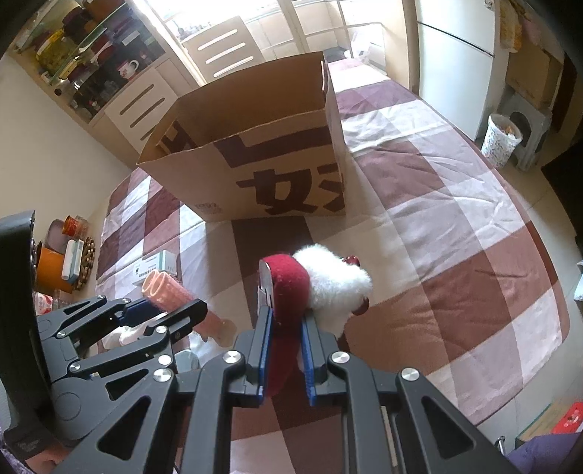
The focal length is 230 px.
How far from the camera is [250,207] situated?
298mm

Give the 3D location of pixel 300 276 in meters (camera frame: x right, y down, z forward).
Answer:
(0.004, 0.019, 0.111)

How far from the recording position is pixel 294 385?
0.226 metres

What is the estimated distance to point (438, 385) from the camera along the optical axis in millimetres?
177

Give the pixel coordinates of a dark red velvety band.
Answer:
[286, 288]

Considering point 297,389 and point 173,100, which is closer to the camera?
point 297,389

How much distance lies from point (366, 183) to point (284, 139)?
0.560 ft

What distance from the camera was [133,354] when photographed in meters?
0.090

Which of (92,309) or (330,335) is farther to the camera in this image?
(92,309)

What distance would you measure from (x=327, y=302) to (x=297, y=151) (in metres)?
0.137

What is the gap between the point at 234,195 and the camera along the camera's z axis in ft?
0.886

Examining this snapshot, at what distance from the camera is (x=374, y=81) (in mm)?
413

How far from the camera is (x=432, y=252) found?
0.243m

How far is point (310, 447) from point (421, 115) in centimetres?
54.6

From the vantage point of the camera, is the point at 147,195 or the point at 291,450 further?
the point at 147,195

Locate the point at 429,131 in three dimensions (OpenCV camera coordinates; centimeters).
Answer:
(24.0, -18.8, 31.6)

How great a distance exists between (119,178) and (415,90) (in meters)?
2.141

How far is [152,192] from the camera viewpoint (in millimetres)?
469
